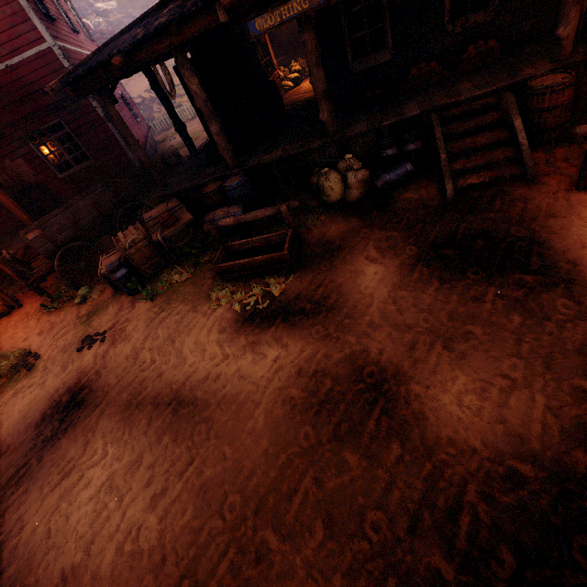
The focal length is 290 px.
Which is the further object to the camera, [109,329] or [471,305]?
[109,329]

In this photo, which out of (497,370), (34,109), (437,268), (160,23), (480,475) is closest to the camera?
(480,475)

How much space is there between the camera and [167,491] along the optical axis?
3.27 metres

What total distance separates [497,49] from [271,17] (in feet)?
14.9

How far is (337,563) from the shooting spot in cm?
238

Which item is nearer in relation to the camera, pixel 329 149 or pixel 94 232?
pixel 329 149

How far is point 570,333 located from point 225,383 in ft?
13.0

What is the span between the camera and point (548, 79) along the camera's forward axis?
15.7 feet

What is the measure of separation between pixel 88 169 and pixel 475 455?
559 inches

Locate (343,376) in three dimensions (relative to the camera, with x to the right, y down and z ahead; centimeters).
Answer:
(60, 99, 351)

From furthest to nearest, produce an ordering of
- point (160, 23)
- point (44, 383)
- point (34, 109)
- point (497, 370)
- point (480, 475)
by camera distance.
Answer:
point (34, 109), point (44, 383), point (160, 23), point (497, 370), point (480, 475)

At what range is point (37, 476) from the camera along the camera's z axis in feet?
13.3

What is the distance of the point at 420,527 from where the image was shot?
7.75ft

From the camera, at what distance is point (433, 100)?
575 cm

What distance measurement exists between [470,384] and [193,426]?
128 inches

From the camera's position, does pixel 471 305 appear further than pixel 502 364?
Yes

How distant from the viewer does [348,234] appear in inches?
215

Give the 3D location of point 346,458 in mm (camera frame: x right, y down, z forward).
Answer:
(518, 1617, 2883)

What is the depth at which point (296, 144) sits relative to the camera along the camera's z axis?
677cm

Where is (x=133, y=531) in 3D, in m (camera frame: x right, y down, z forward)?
(-1.69, 2.51, 3.09)

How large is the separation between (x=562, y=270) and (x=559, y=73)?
148 inches

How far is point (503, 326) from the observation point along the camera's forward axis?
3264 mm

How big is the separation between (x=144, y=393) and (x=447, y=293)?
454 cm
